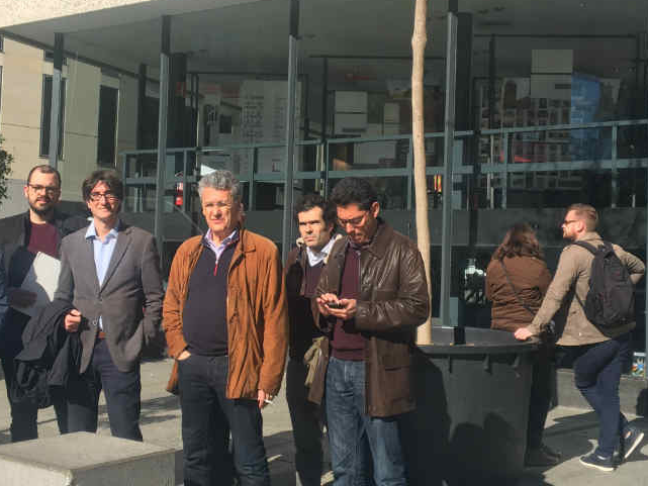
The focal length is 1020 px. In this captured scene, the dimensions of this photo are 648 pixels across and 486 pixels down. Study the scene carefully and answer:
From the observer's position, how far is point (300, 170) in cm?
1201

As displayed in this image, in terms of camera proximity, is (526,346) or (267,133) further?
(267,133)

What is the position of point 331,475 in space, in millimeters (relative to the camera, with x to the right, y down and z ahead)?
(45, 1557, 6883)

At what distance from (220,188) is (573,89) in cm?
661

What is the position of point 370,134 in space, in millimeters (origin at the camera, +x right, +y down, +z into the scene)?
(550, -1287, 12098)

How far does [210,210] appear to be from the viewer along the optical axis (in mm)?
5004

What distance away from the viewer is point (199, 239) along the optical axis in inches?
203

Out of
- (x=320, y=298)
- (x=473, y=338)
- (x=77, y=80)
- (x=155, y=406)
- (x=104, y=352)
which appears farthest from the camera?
(x=77, y=80)

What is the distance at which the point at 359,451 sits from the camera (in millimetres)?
4752

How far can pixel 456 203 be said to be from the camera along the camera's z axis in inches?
411

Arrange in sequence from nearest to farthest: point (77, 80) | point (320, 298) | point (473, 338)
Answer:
point (320, 298), point (473, 338), point (77, 80)

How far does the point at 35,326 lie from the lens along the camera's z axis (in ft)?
18.6

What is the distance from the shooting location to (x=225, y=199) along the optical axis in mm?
4962

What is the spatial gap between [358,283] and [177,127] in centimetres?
907

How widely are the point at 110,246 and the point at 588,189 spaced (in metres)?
5.46

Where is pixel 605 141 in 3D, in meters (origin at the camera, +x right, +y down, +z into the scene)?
(2.67, -0.96, 9.74)

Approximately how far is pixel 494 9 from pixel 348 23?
1.98 meters

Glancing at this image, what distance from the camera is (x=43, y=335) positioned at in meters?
5.64

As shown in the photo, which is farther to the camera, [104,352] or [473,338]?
[473,338]

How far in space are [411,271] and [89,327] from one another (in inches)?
78.0

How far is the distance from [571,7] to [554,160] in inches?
80.3

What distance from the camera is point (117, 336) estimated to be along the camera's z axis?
5.60 metres
